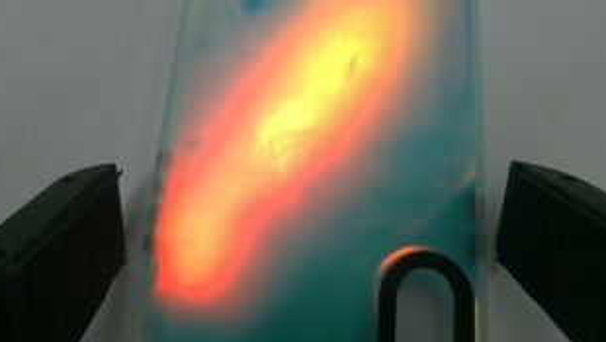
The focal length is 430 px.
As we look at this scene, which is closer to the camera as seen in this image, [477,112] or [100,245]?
[100,245]

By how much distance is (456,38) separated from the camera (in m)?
0.12

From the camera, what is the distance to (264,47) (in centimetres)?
11.4

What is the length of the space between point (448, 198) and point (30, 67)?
117mm

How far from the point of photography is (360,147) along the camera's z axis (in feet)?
0.36

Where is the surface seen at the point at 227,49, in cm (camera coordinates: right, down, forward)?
(-2.1, -3.3, 11.4)

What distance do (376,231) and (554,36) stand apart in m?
0.07

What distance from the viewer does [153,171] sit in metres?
0.11

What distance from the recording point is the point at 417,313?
10.1 centimetres

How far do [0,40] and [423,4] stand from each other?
0.12 meters

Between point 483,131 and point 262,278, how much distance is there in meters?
0.07

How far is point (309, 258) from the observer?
9.3 centimetres

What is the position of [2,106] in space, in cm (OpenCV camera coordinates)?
(-8.2, -1.7, 10.7)

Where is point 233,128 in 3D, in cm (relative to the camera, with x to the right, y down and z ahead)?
(-1.8, -1.1, 10.8)

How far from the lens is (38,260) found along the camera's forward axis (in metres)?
0.06

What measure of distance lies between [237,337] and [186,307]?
0.01 m

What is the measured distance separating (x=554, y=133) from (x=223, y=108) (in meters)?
0.09

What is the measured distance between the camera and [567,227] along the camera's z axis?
0.07 m

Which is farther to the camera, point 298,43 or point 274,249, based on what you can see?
point 298,43

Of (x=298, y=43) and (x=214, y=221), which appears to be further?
(x=298, y=43)

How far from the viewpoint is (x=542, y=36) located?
4.71 inches
